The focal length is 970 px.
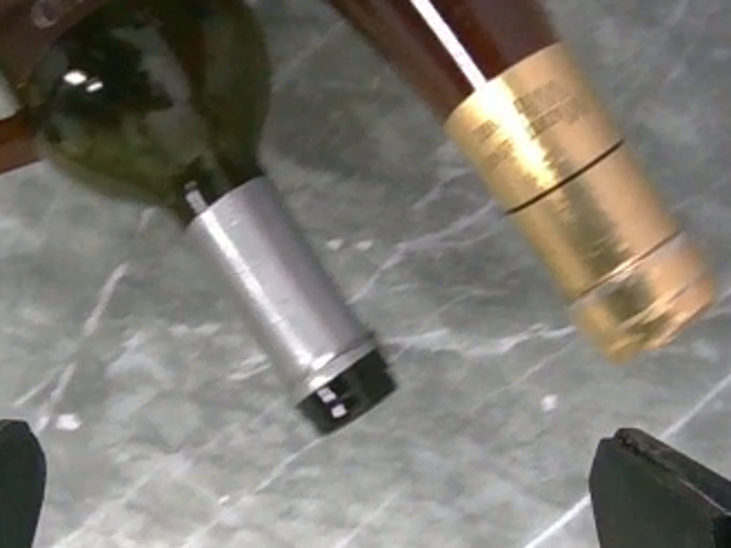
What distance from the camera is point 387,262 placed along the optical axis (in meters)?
0.34

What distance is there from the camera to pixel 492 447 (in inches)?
13.08

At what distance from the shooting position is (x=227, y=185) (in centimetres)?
26.1

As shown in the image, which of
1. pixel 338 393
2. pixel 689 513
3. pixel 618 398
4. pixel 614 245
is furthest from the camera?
pixel 618 398

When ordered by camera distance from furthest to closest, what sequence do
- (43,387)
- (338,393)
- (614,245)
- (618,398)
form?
1. (43,387)
2. (618,398)
3. (338,393)
4. (614,245)

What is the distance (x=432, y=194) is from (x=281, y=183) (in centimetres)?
5.5

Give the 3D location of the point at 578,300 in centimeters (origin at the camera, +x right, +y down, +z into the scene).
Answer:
(4.3, 0.6, 19.6)

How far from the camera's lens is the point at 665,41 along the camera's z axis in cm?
33.3

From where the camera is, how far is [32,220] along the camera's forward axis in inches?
14.52

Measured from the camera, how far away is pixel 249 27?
0.879 ft

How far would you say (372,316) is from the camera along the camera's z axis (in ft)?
1.13

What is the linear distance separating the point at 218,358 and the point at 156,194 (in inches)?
3.92

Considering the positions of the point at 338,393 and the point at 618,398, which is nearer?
the point at 338,393

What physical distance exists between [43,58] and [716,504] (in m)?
0.21

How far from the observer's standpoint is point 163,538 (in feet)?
1.15

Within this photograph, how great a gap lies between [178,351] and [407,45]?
18.9 cm

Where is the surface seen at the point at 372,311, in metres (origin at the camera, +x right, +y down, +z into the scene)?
(0.002, 0.014, 0.343)

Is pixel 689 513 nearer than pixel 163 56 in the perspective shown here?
Yes

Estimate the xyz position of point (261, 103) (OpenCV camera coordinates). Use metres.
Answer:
(-0.029, -0.047, 0.272)

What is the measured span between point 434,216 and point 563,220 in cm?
15.1

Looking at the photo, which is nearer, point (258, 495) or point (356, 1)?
point (356, 1)

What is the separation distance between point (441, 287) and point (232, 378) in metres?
0.08

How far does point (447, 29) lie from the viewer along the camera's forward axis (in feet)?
0.64
